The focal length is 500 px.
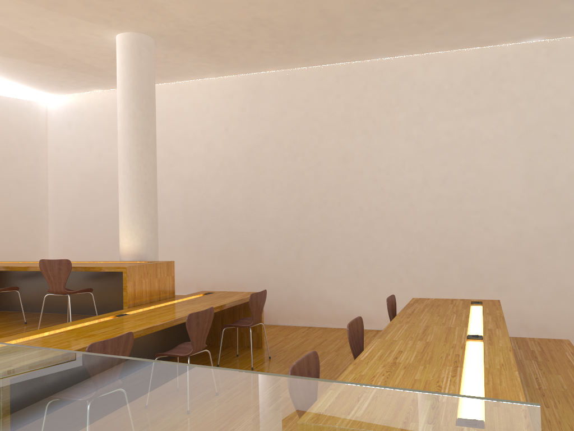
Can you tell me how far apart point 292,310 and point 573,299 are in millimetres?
3321

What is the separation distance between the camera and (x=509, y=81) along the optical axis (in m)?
5.74

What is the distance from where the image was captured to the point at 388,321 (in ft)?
20.3

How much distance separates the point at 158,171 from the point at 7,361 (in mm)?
5349

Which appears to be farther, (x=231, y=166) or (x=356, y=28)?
(x=231, y=166)

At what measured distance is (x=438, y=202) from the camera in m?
6.00

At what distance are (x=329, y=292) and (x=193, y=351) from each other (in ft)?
10.1

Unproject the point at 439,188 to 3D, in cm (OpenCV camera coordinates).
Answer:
(184, -33, 600)

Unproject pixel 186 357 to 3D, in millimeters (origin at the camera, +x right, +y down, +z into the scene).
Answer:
(-1028, 1454, 5108)

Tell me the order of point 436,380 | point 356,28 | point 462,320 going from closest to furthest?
point 436,380 → point 462,320 → point 356,28

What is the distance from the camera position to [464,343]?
282 centimetres

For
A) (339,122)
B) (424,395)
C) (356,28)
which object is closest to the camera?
(424,395)

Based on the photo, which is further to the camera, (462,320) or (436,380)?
(462,320)

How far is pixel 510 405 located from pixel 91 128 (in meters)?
7.80

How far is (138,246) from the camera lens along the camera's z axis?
5.51 meters

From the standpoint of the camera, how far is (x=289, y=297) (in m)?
6.67

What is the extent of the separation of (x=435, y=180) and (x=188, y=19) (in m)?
3.39

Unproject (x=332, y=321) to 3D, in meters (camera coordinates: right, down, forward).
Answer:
(0.59, 1.38, 6.45)

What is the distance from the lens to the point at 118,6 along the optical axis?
5.01 metres

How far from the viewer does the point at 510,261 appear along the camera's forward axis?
18.7ft

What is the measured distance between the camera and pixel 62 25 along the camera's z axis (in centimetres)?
542

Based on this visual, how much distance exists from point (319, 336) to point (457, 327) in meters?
2.82

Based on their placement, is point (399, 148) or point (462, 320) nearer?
point (462, 320)
